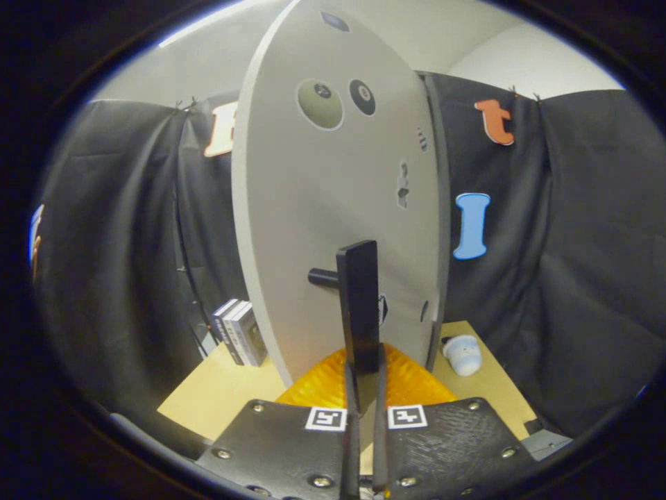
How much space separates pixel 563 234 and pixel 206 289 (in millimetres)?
1477

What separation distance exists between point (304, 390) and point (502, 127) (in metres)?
1.067

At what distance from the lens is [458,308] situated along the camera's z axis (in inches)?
33.98

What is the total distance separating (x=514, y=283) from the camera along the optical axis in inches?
30.10

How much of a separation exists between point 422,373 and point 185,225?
0.936 m

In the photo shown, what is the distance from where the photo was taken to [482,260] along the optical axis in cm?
78.7

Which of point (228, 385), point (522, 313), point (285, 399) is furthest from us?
point (522, 313)

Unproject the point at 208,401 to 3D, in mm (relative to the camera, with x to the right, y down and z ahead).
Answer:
(-397, 488, 442)

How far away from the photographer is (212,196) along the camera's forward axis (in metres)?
0.729

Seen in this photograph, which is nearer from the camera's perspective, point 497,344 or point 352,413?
point 352,413

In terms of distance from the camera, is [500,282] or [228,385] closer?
[228,385]

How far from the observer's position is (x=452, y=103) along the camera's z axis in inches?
24.20

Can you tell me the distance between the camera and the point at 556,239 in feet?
1.928

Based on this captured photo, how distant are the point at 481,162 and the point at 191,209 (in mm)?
1122

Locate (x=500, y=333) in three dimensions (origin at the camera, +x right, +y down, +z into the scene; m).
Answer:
(0.827, 0.486, 0.842)

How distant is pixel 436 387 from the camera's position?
0.077 m

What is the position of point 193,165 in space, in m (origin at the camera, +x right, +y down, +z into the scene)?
(-0.554, -0.372, 0.704)

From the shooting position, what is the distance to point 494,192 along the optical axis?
693 millimetres

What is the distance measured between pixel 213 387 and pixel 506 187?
131.8 cm

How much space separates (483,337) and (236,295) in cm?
116.4

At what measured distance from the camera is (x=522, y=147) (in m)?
0.591

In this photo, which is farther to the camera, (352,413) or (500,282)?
(500,282)

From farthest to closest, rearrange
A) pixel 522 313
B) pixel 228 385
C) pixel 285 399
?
1. pixel 522 313
2. pixel 228 385
3. pixel 285 399
